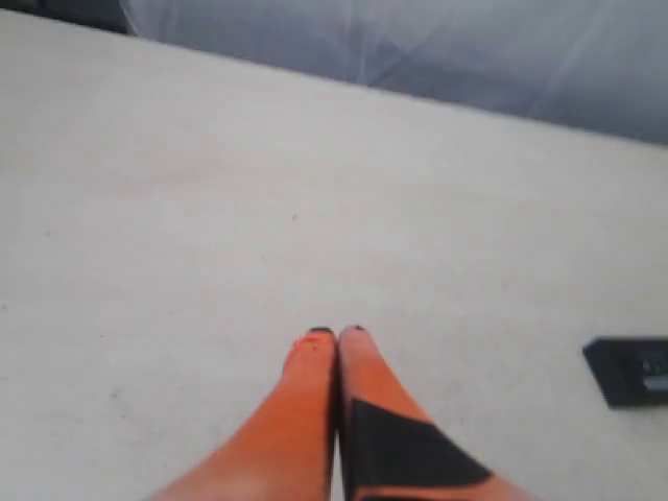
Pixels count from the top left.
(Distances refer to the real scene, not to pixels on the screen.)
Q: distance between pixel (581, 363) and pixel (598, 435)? 6.1 centimeters.
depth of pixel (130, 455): 30.4 centimeters.
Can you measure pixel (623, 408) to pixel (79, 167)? 48.3 centimeters.
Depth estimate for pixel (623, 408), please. 41.1 centimeters.
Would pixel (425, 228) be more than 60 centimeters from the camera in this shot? No.
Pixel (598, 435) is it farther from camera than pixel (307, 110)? No.
